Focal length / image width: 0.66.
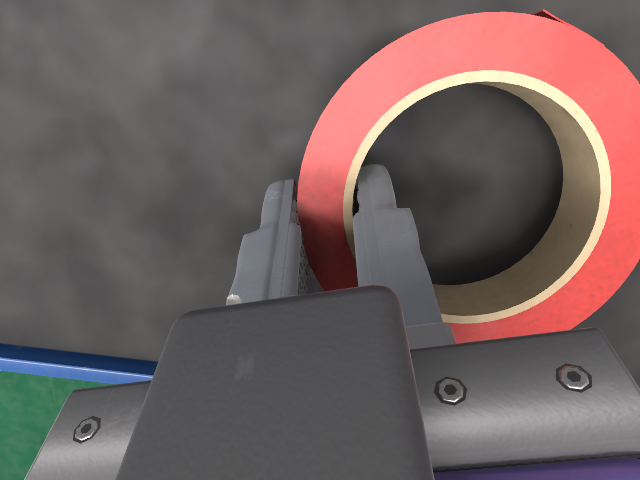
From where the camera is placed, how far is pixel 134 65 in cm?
17.4

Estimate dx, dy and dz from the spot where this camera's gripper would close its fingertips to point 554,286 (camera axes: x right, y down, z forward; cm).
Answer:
(7.3, 2.8, -1.5)

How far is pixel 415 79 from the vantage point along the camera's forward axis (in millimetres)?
125

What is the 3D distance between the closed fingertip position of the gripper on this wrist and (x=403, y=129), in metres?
0.046

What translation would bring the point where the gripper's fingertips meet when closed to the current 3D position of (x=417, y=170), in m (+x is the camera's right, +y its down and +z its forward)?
(0.036, -0.016, 0.021)

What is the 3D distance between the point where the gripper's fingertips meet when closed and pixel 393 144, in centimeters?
4.1

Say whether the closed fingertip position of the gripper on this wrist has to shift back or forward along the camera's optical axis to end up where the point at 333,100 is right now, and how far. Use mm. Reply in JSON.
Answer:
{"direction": "back", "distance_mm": 29}

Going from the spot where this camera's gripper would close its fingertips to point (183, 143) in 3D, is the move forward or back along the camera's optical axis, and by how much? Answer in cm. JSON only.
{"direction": "forward", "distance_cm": 2.5}

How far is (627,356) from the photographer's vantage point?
0.199m

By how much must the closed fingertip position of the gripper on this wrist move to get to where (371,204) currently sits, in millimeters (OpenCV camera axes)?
(11, 2, -30)

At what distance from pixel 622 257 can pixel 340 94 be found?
103 millimetres

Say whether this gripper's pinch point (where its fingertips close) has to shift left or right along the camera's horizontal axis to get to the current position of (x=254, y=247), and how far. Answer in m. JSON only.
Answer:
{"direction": "left", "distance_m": 0.023}

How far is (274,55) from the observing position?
0.553ft

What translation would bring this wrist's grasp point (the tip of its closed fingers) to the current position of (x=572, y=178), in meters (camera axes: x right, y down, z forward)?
(0.083, -0.008, -0.009)

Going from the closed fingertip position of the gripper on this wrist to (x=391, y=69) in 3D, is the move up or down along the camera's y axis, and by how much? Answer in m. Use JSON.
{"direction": "up", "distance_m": 0.037}

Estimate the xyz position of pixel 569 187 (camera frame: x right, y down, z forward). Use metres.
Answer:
(0.088, -0.018, 0.151)

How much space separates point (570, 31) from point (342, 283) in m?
0.099

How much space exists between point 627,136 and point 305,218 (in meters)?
0.099

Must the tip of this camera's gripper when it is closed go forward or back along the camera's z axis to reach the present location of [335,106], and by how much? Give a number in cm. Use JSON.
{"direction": "back", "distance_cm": 2.8}

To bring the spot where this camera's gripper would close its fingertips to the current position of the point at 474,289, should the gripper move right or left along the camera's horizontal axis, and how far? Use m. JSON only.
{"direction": "right", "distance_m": 0.055}
